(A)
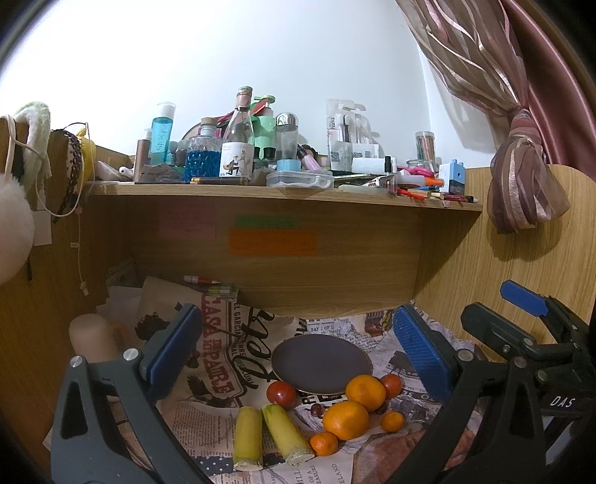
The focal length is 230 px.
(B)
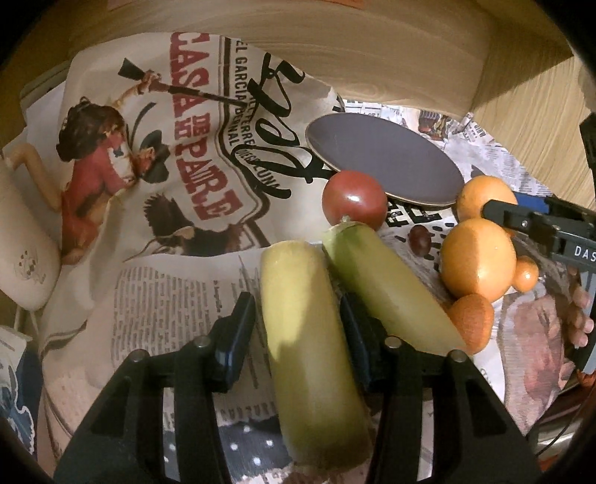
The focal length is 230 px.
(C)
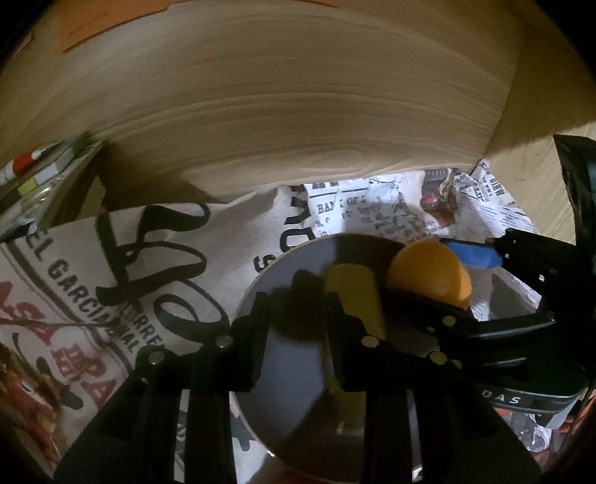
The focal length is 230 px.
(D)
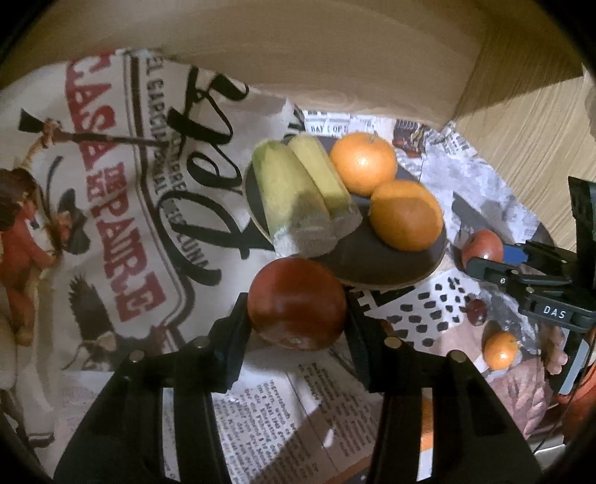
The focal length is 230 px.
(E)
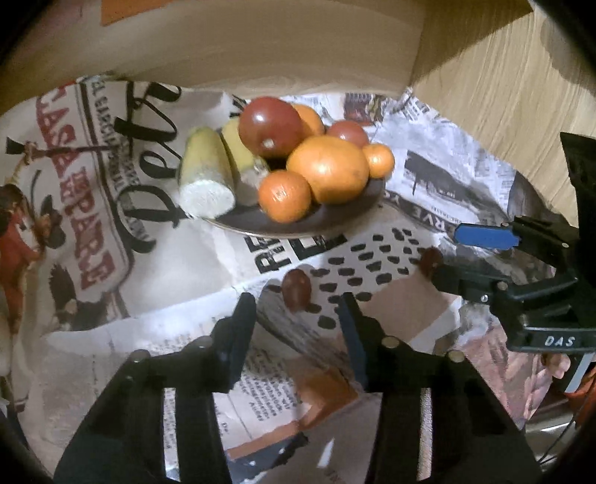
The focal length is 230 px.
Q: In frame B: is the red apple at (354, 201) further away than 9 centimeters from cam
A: yes
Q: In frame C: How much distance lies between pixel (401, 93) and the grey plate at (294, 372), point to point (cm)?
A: 25.2 centimeters
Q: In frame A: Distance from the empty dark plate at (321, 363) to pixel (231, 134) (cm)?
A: 44.9 centimeters
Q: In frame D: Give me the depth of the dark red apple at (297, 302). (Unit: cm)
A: 8.9 centimeters
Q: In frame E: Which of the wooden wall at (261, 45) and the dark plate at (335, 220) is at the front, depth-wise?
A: the dark plate
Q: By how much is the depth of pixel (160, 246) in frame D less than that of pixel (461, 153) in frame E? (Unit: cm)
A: 15.7 centimeters
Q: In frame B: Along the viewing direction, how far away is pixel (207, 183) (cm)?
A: 19.1 centimeters
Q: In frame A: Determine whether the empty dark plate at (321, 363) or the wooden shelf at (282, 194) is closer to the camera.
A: the wooden shelf
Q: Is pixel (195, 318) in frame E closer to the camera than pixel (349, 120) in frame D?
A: yes
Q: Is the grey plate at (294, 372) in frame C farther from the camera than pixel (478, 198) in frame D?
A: no
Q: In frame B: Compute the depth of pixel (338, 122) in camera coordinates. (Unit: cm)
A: 26.7 centimeters
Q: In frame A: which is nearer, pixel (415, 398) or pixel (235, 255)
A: pixel (415, 398)
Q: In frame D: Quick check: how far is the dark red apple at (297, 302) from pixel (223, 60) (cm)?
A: 26.5 centimeters
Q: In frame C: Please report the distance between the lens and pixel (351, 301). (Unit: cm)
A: 13.4 centimeters
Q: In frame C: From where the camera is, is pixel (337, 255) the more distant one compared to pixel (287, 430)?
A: yes
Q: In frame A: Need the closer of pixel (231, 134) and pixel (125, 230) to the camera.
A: pixel (231, 134)
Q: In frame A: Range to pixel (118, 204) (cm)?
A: 39.5 centimeters
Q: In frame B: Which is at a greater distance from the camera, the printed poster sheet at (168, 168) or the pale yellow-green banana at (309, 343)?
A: the printed poster sheet
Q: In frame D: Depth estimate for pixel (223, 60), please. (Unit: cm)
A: 19.0 centimeters
